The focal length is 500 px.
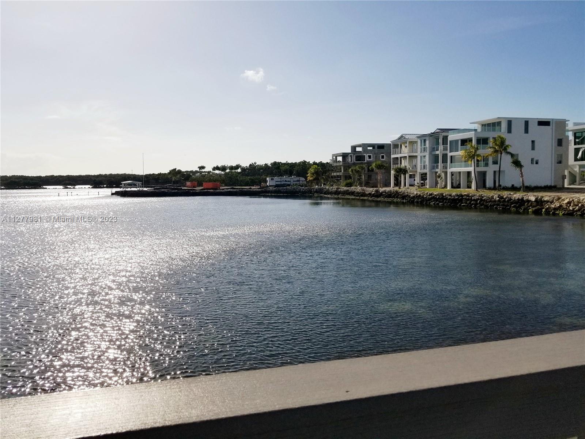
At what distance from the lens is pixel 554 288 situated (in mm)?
16016

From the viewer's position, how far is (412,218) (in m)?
46.8

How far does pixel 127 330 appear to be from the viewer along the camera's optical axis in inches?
475

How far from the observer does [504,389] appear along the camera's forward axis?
10.9ft

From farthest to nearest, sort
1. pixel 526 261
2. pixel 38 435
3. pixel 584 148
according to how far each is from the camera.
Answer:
pixel 584 148, pixel 526 261, pixel 38 435

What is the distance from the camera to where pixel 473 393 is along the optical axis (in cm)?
325

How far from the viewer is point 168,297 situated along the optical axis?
15.4m

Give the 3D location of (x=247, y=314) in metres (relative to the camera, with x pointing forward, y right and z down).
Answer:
(13.09, -1.18, 2.49)

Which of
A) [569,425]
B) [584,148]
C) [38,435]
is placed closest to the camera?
[38,435]

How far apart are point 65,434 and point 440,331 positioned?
995 centimetres

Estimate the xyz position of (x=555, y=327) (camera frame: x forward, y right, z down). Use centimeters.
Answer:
(1162, 610, 250)

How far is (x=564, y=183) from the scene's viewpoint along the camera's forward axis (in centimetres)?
6962

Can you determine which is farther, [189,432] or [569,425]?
[569,425]

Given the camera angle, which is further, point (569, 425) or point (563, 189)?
point (563, 189)

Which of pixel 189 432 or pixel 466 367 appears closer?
pixel 189 432

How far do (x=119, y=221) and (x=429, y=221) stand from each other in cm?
3207

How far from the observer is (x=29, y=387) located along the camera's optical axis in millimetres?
8758

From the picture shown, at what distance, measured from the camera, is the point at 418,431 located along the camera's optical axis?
317cm

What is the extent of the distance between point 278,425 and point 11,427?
152 centimetres

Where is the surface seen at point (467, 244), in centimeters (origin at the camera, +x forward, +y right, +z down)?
(2752, 962, 139)

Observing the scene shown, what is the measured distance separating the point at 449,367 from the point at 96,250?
2770 centimetres

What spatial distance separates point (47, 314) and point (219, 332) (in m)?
5.42

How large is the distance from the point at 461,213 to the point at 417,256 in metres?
29.9
